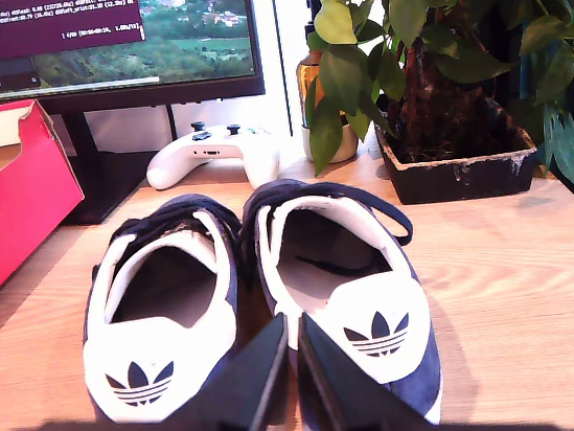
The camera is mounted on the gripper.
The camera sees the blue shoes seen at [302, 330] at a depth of one hundred sixteen millimetres.
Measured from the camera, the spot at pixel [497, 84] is five hundred twenty-four millimetres away.
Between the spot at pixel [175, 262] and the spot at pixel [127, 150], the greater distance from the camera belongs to the spot at pixel [127, 150].
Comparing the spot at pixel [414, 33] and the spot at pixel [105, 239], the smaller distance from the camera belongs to the spot at pixel [414, 33].
